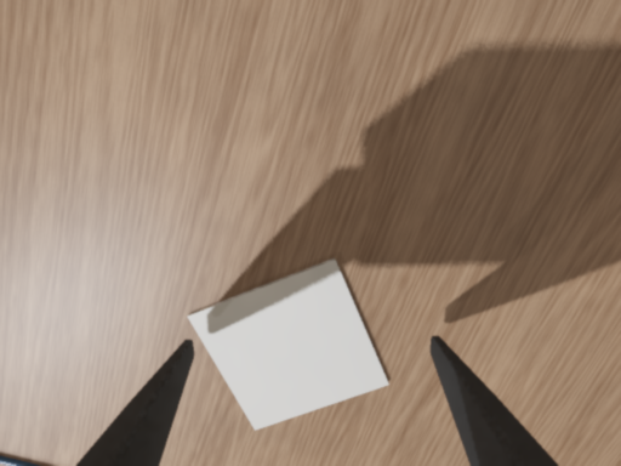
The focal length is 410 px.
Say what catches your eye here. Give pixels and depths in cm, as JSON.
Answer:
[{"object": "tile", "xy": [291, 345], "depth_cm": 18.4}]

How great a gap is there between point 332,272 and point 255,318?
4.0cm

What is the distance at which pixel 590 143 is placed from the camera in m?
0.157

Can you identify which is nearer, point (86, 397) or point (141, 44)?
point (141, 44)

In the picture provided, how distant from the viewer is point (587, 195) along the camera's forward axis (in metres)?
0.164

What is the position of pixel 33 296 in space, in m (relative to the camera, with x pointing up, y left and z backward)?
(-0.028, 0.120, -0.176)

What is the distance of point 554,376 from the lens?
19.4 cm

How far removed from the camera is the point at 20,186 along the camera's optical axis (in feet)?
0.525

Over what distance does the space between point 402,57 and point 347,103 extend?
2.5 centimetres

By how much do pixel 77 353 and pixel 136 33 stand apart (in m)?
0.140

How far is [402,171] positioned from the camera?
16.0 cm

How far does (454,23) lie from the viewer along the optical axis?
0.468ft

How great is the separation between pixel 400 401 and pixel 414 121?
0.131 meters

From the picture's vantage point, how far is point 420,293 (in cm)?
17.8

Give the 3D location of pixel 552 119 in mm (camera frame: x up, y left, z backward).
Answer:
(43, -92, -154)

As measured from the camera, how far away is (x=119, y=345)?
185mm

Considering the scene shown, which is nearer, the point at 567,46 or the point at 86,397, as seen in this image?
the point at 567,46

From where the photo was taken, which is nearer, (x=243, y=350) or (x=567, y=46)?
(x=567, y=46)
